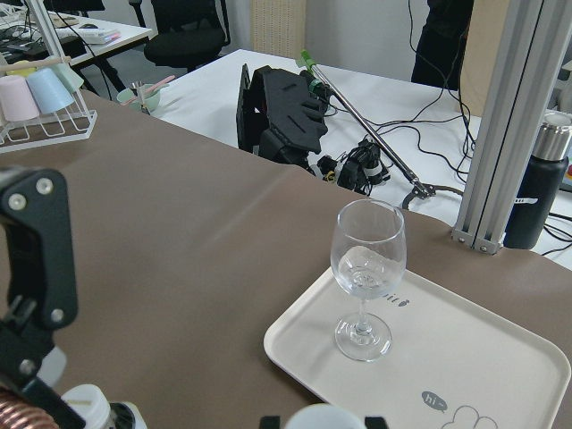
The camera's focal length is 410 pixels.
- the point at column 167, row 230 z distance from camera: 28.1 inches
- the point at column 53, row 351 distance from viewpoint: 6.3 inches
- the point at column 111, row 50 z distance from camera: 75.7 inches
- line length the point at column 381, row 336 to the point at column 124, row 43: 77.0 inches
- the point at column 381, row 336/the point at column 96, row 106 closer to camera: The point at column 381, row 336
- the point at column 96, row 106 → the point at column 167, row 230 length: 24.2 inches
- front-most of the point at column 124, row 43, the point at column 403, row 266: The point at column 403, row 266
